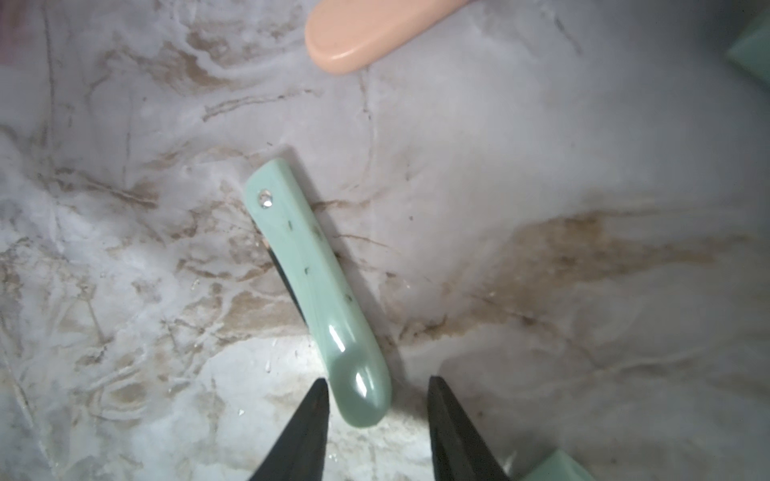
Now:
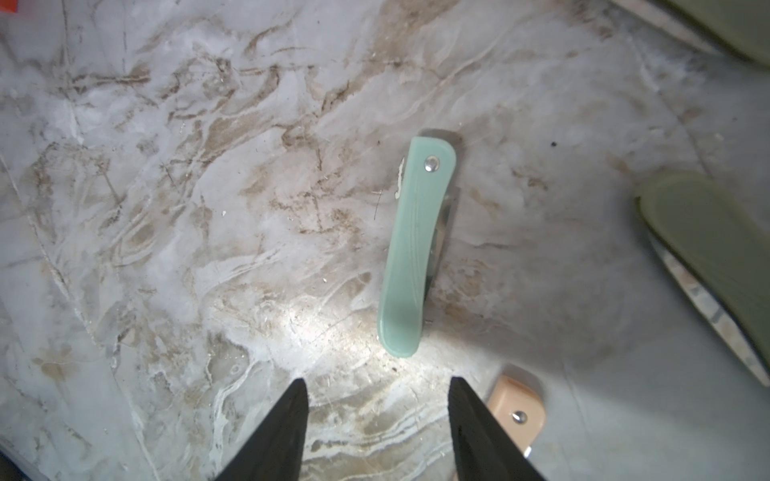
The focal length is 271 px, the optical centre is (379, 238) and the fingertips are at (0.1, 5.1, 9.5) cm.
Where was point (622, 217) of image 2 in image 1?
out of view
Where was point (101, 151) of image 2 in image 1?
[86, 272]
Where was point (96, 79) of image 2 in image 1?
[87, 181]
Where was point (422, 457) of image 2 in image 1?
out of view
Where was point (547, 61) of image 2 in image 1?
out of view
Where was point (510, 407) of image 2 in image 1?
out of view
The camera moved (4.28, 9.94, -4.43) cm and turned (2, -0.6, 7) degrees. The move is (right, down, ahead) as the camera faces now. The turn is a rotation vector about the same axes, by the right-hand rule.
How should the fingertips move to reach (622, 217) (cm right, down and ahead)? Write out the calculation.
Match in image 1: out of view, so can't triangulate
Depth by eye ≈ 10.8 cm
Right of the camera = (x − centre x) × depth ÷ focal length = (622 − 379) × 10.8 ÷ 271 = 9.7 cm
Down from the camera = (y − centre y) × depth ÷ focal length = (217 − 238) × 10.8 ÷ 271 = -0.8 cm
Offset = (right, down, depth) − fingertips = (9.7, -0.8, 10.8) − (0.1, 5.1, 9.5) = (9.6, -5.9, 1.3) cm
Between the fingers? no
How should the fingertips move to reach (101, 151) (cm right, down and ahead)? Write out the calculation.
Match in image 1: (86, 272)
Lens distortion: small
With the camera's turn undone = (86, 272) rotated by (-2, 0.6, -7) degrees = (97, 316)
Shift in y = 316 − 151 = 165 px
Pixels from centre = 316 − 238 = 78 px
Depth = (focal length × move down − pixels from centre × move ahead) ÷ shift = (271 × 9.94 − 78 × (-4.43)) ÷ 165 = (2693.74 − (-345.54)) ÷ 165 = 3039.28 ÷ 165 = 18.4 cm
Right of the camera ≈ -18.9 cm
Down from the camera ≈ -5.5 cm
Offset = (right, down, depth) − fingertips = (-18.9, -5.5, 18.4) − (0.1, 5.1, 9.5) = (-19.0, -10.6, 8.9) cm
Between the fingers? no
